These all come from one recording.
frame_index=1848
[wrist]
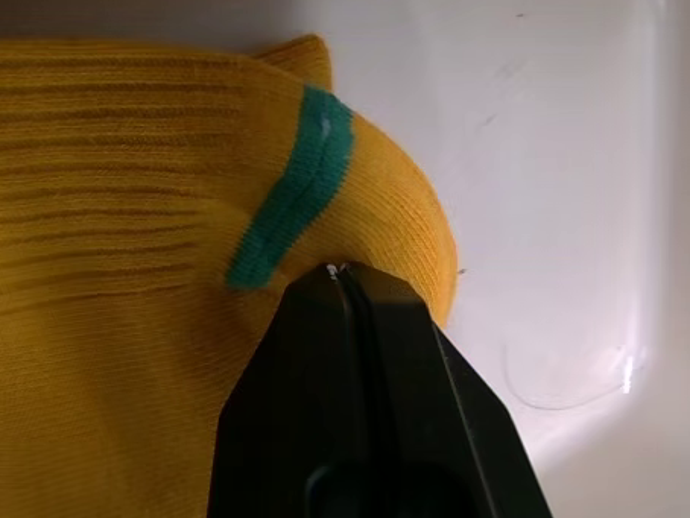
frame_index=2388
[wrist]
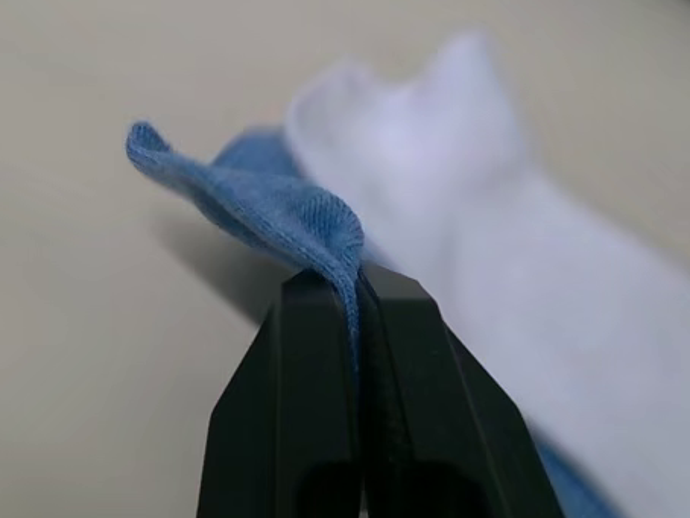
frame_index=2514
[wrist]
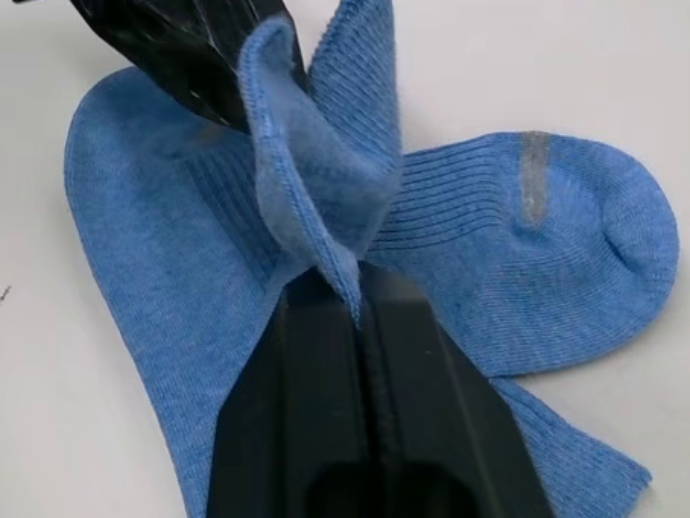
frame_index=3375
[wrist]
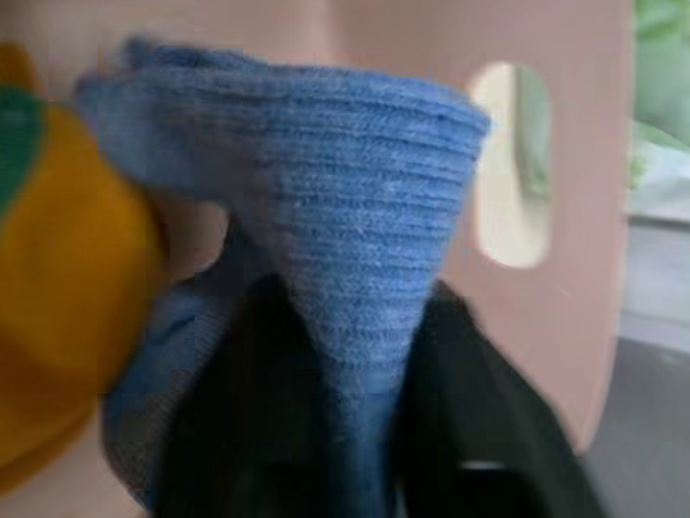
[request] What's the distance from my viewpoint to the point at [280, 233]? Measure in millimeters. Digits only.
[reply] 65
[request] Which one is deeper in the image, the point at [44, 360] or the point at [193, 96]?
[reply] point at [44, 360]
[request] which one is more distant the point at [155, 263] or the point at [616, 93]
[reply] point at [616, 93]
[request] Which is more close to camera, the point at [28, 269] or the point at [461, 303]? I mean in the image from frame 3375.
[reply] point at [461, 303]
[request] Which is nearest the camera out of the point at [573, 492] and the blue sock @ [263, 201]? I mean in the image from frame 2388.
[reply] blue sock @ [263, 201]
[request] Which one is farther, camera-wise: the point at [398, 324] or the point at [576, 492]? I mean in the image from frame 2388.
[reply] point at [576, 492]
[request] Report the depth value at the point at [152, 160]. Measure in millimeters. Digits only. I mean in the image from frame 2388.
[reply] 112
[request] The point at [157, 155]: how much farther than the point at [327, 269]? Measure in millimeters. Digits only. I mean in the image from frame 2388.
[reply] 27
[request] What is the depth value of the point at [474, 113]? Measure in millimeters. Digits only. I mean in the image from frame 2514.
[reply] 215
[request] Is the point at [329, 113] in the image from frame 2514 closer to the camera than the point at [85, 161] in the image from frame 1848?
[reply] Nope
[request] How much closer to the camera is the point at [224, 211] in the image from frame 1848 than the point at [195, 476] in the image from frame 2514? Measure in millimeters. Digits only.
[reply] 53
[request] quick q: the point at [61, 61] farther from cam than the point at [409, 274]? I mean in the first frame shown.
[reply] Nope
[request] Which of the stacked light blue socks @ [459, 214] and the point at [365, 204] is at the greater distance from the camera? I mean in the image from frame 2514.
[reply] stacked light blue socks @ [459, 214]
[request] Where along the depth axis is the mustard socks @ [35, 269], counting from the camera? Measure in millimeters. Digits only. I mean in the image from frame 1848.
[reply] 83
